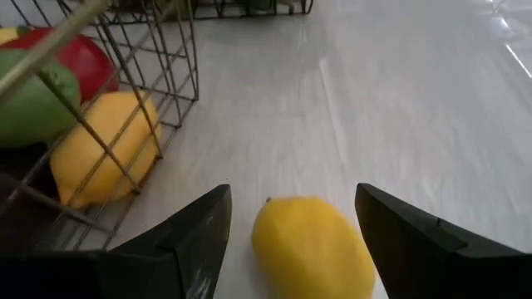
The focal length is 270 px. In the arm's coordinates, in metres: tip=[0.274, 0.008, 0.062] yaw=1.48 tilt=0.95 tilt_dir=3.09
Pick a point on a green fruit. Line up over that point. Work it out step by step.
Green fruit: at (36, 116)
Going straight down, the gripper lands at: (287, 227)
Offset right in the image ≈ -0.122 m
Offset up in the image ≈ 0.040 m
Image right, in the arm's axes = (cos(yaw), sin(yaw)) = (cos(1.48), sin(1.48)) = (0.091, 0.996)
Image up, in the arm's axes = (-sin(yaw), cos(yaw)) = (-0.996, 0.091)
Move = offset right * image right + offset up * image up = -0.122 * (0.091, 0.996) + 0.040 * (-0.996, 0.091) = (-0.051, -0.118) m
Target = tip + move = (0.274, 0.008) + (-0.051, -0.118) = (0.223, -0.110) m
Distance to move = sqrt((-0.051)^2 + (-0.118)^2) = 0.129 m
Lined up before the move (within 0.02 m)? 0.129 >= 0.02, so no
